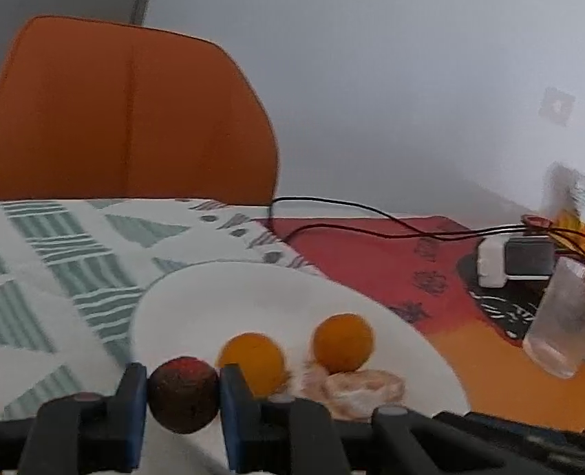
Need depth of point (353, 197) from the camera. ~104.2 cm
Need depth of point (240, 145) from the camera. ~79.7 cm
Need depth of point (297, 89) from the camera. ~112.7 cm
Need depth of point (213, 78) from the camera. ~78.5 cm
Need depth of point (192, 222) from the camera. ~48.0 cm
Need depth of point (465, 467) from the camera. ~8.4 cm
